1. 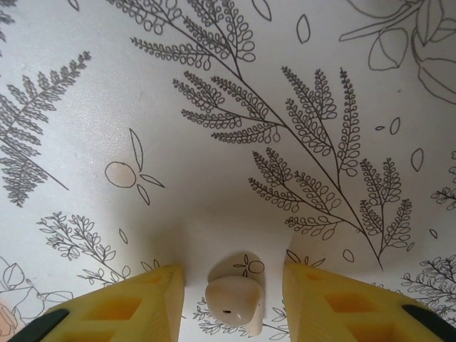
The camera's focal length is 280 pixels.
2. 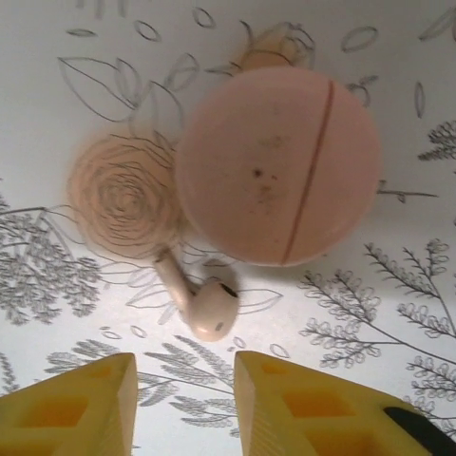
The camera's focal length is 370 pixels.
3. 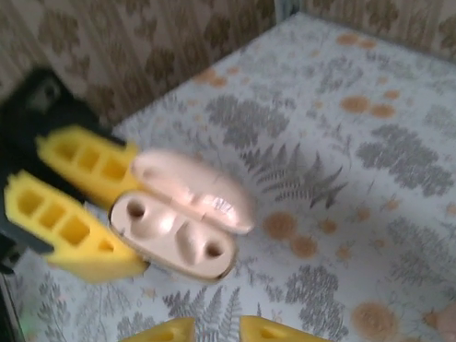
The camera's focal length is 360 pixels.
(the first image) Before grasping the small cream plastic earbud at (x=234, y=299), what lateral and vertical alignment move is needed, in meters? I'd say 0.000m to the right and 0.005m down.
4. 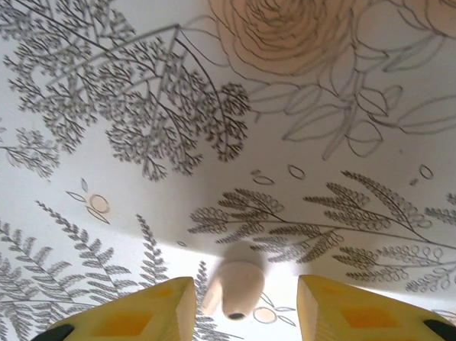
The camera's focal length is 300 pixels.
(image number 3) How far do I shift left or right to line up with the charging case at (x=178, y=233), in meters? Close to 0.014m to the left.
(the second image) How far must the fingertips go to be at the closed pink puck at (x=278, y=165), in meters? About 0.055m straight-line.
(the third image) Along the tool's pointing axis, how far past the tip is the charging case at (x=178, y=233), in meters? Looks like 0.053m.
